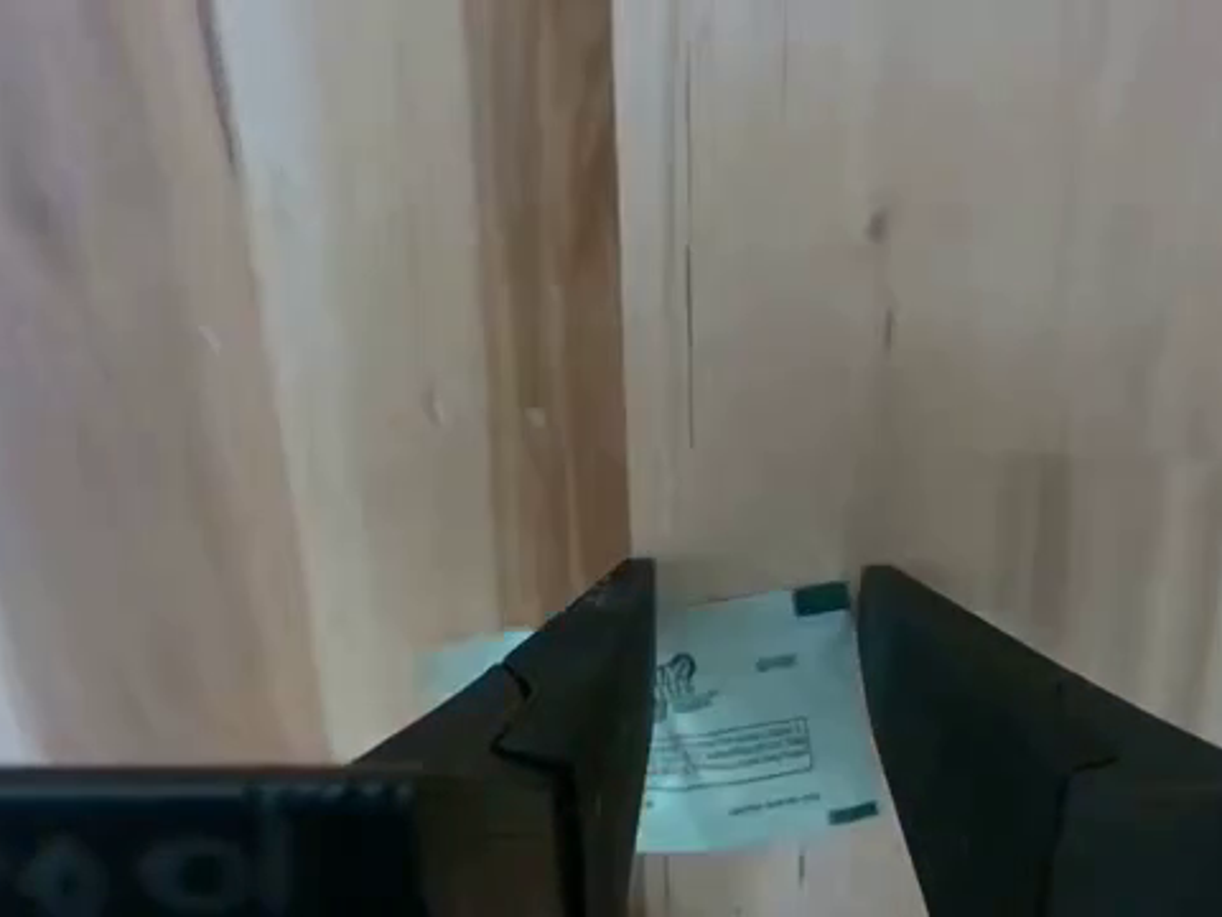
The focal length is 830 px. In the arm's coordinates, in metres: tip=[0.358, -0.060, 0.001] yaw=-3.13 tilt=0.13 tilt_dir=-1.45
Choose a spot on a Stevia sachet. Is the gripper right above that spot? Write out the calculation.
Stevia sachet: pixel (739, 747)
Where the gripper would land: (765, 587)
Gap right in the picture ≈ -0.003 m
Gap up in the picture ≈ -0.025 m
Picture right, in the arm's axes = (cos(yaw), sin(yaw)) = (cos(-3.13), sin(-3.13)) = (-1.000, -0.012)
Picture up, in the arm's axes = (-sin(yaw), cos(yaw)) = (0.012, -1.000)
Move = gap right × picture right + gap up × picture up = -0.003 × (-1.000, -0.012) + (-0.025) × (0.012, -1.000) = (0.003, 0.025) m
New position = tip + move = (0.358, -0.060) + (0.003, 0.025) = (0.361, -0.035) m
Distance to move = √(0.003² + 0.025²) = 0.025 m
Lined up (within 0.02 m)? 0.025 ≥ 0.02, so no
